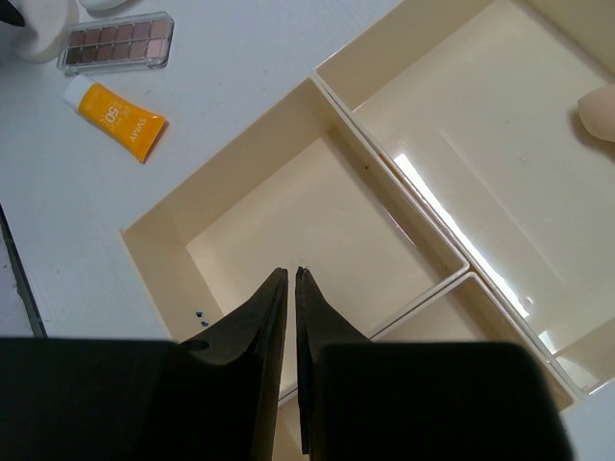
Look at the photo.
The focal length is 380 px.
in the photo, which way should the gripper shift sideways to get out of the way of the orange white-capped tube? Return JSON.
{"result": "right"}
Starting from the orange white-capped tube, which way in the image do you go to reach the palette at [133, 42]: up or down? Return JSON.
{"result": "up"}
Which side of the palette are the jaws on in the picture, left or right? Return JSON.
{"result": "right"}
Does a 42 centimetres forward stroke of the gripper carry the fingertips past the orange white-capped tube? Return JSON.
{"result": true}
If the gripper moves 10 centimetres forward, will its fingertips undershoot the palette? Return JSON.
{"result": true}
